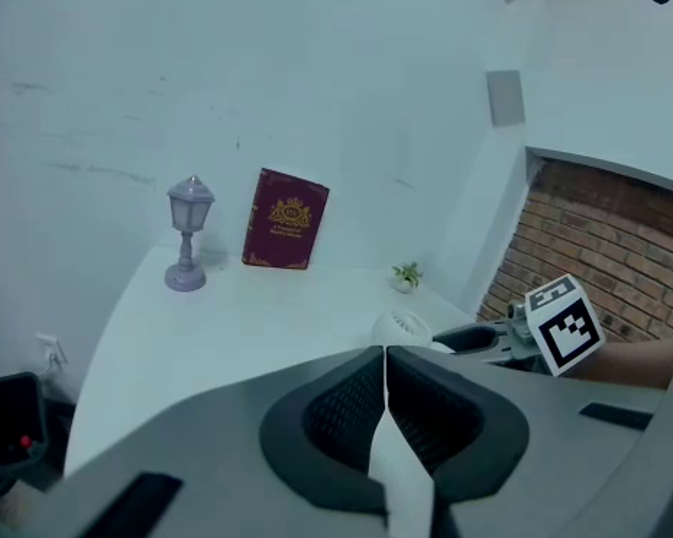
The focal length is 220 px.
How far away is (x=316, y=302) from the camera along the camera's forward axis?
1.538ft

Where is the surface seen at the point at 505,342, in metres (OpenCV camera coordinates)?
(0.180, 0.087, 0.192)

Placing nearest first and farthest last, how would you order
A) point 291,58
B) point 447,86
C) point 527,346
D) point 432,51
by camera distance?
point 527,346 < point 291,58 < point 432,51 < point 447,86

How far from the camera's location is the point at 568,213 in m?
0.547

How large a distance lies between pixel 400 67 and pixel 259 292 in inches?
26.53

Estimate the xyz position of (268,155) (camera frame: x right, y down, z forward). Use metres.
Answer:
(-0.161, -0.250, 0.454)

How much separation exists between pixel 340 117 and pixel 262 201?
27.8 cm

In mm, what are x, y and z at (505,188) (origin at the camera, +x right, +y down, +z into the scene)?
(633, -297, 632)

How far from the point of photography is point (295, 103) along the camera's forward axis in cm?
41.5

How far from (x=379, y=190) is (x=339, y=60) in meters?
0.364

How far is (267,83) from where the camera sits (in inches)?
14.68

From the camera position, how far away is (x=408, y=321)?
0.259 metres

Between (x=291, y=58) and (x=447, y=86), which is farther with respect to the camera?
(x=447, y=86)

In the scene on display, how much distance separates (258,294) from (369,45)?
2.127 ft

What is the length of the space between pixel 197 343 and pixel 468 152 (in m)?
0.950

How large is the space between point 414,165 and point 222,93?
55.0 centimetres

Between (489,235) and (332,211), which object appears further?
(489,235)

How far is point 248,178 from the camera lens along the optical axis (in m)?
0.464

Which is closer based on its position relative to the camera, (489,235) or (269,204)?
(269,204)

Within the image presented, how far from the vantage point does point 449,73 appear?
0.477 metres

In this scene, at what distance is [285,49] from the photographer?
1.126ft

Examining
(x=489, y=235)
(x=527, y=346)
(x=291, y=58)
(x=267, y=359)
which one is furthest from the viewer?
(x=489, y=235)

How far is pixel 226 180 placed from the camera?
0.448m
